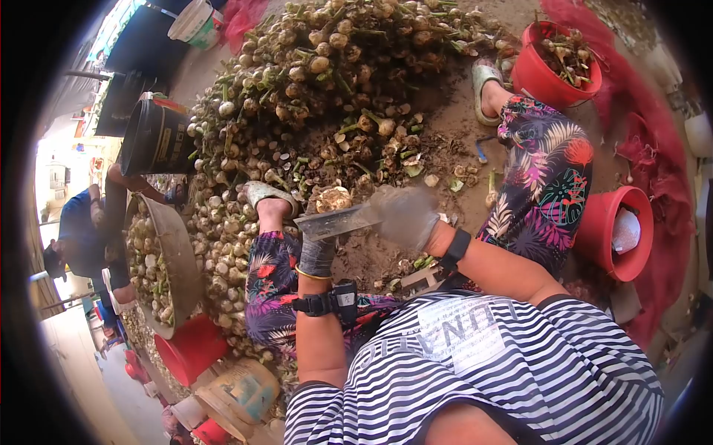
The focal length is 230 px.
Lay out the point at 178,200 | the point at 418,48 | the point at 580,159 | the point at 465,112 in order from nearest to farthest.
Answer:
the point at 580,159 < the point at 418,48 < the point at 465,112 < the point at 178,200

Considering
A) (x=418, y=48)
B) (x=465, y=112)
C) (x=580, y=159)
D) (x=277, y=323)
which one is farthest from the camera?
(x=465, y=112)

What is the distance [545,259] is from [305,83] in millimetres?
682

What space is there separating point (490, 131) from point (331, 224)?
1.897 ft

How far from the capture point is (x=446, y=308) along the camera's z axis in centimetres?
28.4

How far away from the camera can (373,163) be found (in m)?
0.66

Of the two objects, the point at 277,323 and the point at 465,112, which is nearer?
the point at 277,323

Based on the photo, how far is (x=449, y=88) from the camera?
59.8 centimetres

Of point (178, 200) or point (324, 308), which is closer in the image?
point (324, 308)

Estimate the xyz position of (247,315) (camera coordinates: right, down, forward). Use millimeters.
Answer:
(-301, 199, 443)

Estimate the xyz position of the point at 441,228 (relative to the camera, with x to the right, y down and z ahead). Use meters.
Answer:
(0.094, -0.001, 0.329)

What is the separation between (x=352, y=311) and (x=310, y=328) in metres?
0.08

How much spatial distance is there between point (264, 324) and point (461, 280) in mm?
419

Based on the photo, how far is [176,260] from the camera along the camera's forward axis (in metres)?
0.53

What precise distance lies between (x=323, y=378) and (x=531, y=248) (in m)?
0.38

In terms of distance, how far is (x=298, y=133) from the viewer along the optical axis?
28.24 inches

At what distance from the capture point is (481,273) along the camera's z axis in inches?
11.79

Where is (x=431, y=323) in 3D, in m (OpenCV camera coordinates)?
(0.072, 0.125, 0.280)

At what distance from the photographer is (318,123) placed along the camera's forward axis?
27.39 inches

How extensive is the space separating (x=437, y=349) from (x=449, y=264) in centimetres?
12.6

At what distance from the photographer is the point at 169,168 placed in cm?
73.4

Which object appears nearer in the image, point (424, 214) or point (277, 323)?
point (277, 323)

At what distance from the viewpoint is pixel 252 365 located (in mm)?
818
